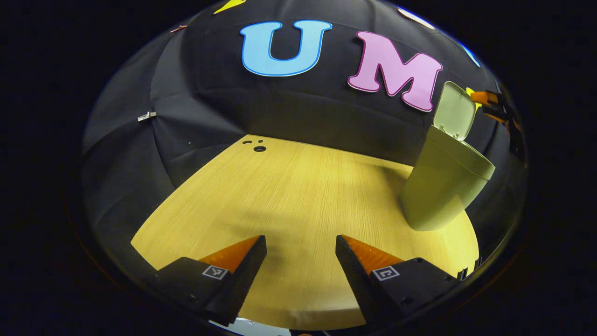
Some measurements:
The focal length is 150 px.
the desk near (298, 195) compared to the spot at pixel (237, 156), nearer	The desk near (298, 195).
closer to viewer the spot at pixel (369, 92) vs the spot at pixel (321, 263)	The spot at pixel (321, 263).
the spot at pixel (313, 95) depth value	47.0 cm.
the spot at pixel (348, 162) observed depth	59.7 cm.
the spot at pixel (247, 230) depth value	29.1 cm.
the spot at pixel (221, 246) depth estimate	24.3 cm.
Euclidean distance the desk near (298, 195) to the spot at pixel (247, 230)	17.8 cm.
